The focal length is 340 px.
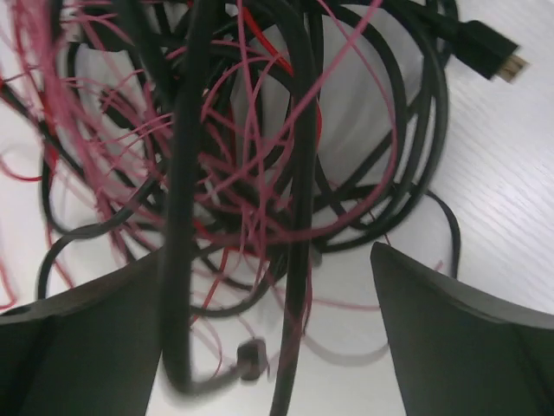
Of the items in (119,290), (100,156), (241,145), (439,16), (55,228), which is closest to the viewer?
(119,290)

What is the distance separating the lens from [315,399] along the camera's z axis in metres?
0.246

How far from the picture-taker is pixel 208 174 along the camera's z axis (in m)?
0.189

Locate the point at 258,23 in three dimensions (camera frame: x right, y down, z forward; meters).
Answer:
(-0.009, -0.091, 0.162)

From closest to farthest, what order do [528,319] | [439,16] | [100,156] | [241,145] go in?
[528,319], [439,16], [241,145], [100,156]

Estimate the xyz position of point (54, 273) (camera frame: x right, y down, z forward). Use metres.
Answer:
(-0.185, 0.050, 0.276)

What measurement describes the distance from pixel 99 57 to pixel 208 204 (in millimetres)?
109

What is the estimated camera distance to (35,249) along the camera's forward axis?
0.891ft

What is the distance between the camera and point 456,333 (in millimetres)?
78

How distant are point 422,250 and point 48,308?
173 mm

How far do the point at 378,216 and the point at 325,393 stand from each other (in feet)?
0.483

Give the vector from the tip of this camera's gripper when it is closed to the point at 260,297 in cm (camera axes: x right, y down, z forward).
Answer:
(-1.0, 3.8, 7.1)

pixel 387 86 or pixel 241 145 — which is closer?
pixel 387 86

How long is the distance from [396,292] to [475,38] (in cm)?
9.9

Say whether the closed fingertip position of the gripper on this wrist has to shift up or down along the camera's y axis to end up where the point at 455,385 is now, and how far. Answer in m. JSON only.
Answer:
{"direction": "down", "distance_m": 0.023}

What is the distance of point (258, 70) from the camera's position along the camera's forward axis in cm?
17.0

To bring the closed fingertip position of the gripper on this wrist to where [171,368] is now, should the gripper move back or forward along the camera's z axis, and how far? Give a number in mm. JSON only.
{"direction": "back", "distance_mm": 60}

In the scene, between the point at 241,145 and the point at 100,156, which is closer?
the point at 241,145

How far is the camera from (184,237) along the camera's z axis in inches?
3.43

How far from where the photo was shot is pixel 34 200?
0.832 ft

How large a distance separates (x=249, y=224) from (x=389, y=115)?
0.095 meters

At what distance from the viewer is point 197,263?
0.231 meters

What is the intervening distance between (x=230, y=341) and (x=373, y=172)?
0.526 ft

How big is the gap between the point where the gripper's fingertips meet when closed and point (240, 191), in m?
0.052

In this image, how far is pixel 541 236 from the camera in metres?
0.169

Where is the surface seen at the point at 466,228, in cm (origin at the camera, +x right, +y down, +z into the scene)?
(9.9, 0.8, 17.7)

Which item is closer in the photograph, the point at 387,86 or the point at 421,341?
the point at 421,341
